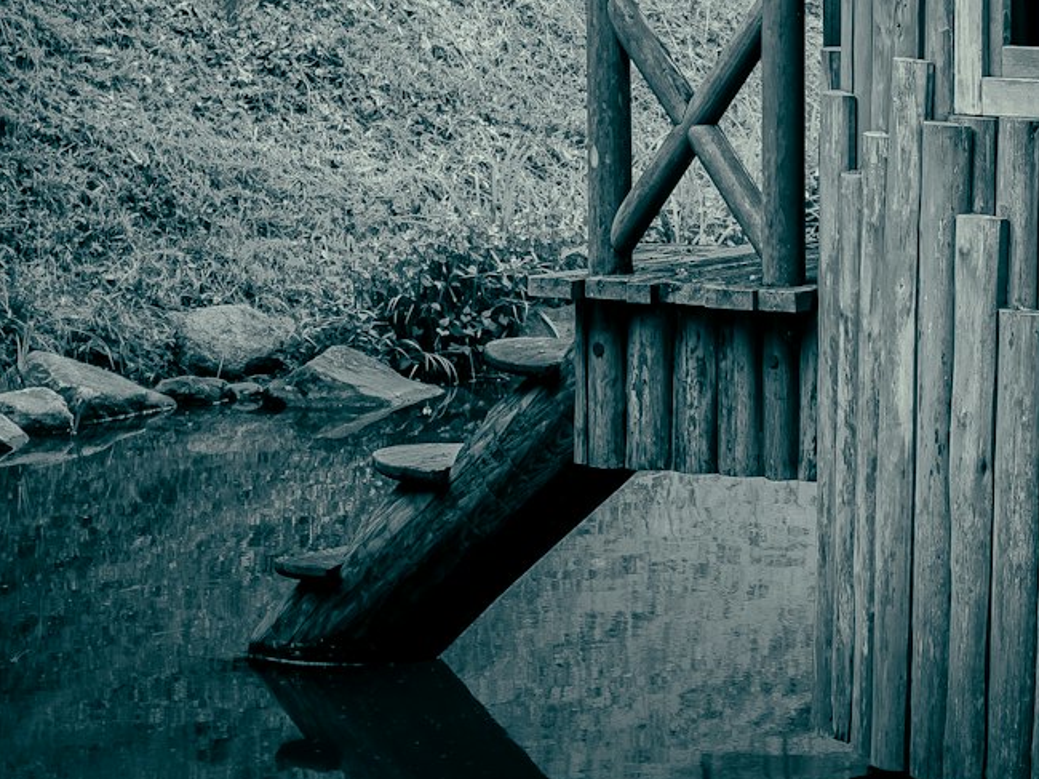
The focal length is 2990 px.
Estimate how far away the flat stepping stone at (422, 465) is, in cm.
904.7
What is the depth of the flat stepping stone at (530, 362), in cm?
884.4
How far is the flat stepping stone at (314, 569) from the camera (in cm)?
903.1
